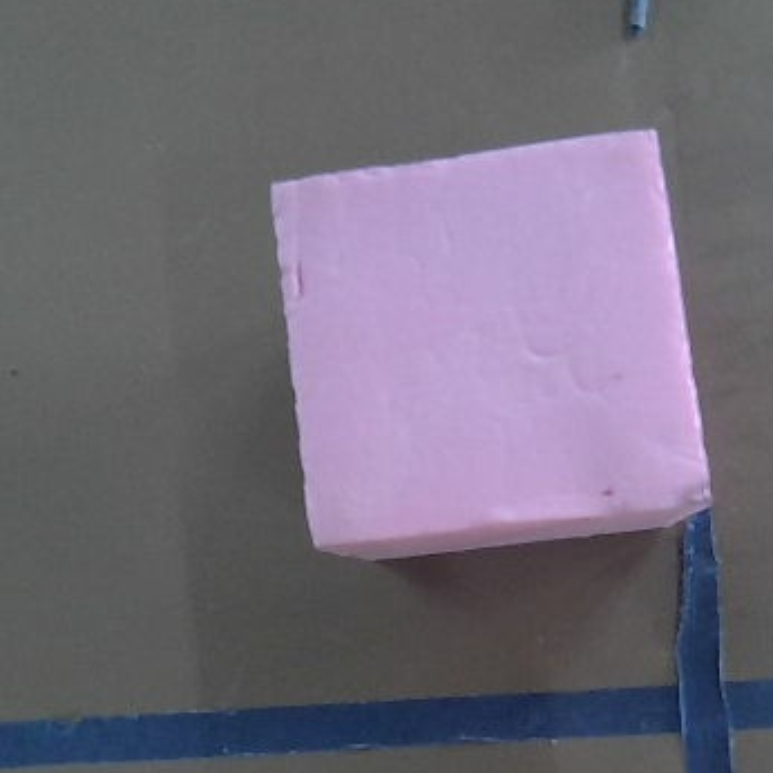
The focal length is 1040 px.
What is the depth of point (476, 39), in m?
0.229
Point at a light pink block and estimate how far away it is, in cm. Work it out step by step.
Pixel: (492, 367)
Edge pixels: (292, 379), (684, 323)
Size in the image = √((684 - 292)² + (379 - 323)²) = 396 px
Physical size ≈ 6.2 cm
Distance = focal length · physical size / size in the image = 1040 · 6.2 / 396 = 16.3 cm
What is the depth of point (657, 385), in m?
0.160
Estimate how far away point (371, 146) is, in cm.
22.8
